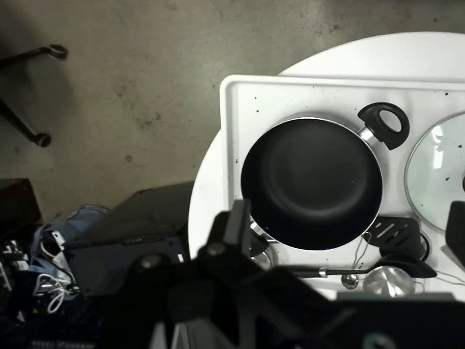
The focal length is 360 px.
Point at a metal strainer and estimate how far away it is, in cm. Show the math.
Position in the image: (388, 281)
Edge pixels: (364, 279), (415, 284)
Span in the image = √((415 − 364)² + (284 − 279)²) = 51 px
Real span ≈ 10.1 cm
Distance = focal length × real span / span in the image = 360 × 10.1 / 51 = 71.3 cm
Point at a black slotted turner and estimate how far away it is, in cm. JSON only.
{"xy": [399, 235], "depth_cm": 69.8}
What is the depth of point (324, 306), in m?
0.09
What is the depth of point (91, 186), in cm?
186.4
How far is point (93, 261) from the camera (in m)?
1.28
